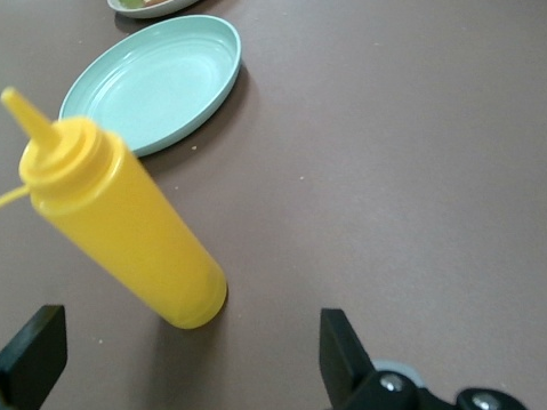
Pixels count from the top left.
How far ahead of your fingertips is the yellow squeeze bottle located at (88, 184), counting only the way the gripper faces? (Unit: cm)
Approximately 2.5 cm
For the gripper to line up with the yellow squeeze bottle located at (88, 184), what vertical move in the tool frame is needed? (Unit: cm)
Up: 4.6 cm
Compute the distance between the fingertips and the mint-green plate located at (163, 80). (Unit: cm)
Approximately 33.5 cm
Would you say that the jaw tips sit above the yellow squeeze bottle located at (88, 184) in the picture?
No
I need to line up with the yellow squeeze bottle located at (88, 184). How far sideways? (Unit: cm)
Left: 4.6 cm
